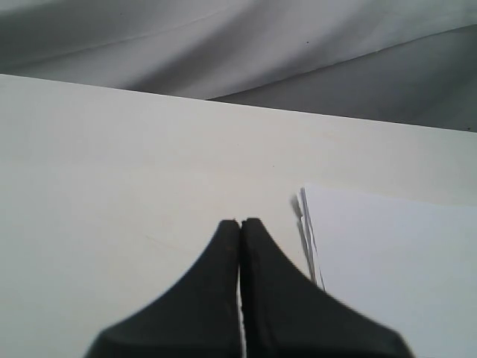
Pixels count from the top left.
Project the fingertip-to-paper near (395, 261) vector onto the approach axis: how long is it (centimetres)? about 21.9 cm
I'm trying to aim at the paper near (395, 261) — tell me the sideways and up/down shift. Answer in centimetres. right: 16.1 cm and down: 15.7 cm
